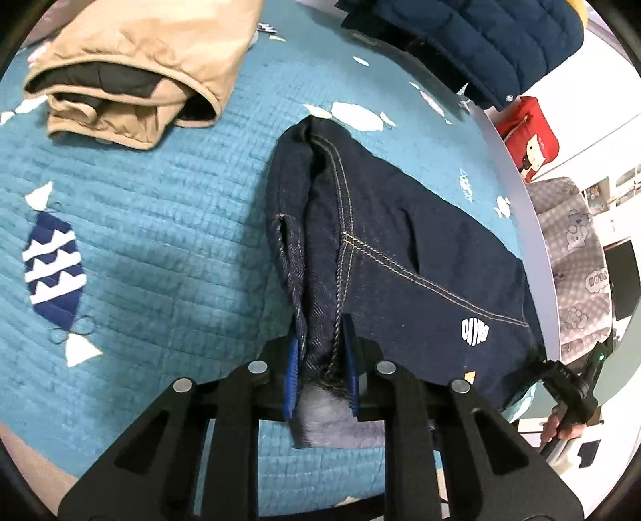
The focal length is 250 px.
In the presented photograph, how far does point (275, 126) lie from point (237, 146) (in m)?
0.057

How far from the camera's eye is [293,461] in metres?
0.147

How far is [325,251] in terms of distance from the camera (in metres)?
0.150

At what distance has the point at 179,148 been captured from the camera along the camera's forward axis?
0.185m

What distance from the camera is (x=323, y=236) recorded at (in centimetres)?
15.5

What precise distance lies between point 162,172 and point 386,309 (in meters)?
0.220

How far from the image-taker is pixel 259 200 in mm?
208

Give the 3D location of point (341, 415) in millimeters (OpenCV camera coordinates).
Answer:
(14, 113, 151)

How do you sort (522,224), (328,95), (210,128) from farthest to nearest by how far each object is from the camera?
1. (522,224)
2. (328,95)
3. (210,128)

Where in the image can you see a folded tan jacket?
[140, 60]

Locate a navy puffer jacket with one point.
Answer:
[480,36]

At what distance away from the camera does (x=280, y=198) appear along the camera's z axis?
164mm

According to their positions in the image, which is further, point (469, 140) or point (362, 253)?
point (469, 140)

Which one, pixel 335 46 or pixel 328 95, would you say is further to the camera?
pixel 335 46

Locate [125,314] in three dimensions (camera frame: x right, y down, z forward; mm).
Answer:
(-137, 39, 129)

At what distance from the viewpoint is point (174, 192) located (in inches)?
6.80

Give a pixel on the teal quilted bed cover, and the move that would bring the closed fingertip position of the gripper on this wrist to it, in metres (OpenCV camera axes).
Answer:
(160, 224), offset (-0.124, -0.061, 0.030)

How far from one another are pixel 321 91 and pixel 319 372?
0.368 m

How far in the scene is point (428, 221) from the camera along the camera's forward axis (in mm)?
254

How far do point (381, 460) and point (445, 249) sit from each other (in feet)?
0.783
